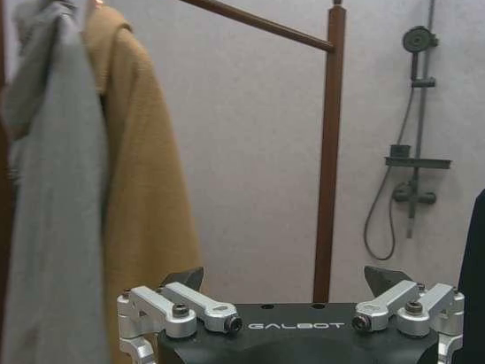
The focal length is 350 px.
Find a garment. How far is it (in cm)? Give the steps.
Location: (150, 236)
Endpoints: (107, 204), (187, 198)
Size in the image = √((187 − 107)² + (204 − 198)²) = 80 px
Actual size ≈ 9.1 cm
Distance = focal length × actual size / size in the image = 350 × 9.1 / 80 = 39.8 cm
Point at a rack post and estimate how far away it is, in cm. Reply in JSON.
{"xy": [337, 13], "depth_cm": 94.0}
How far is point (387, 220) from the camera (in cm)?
174.4
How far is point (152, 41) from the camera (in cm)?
227.4
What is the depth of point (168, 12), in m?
2.21
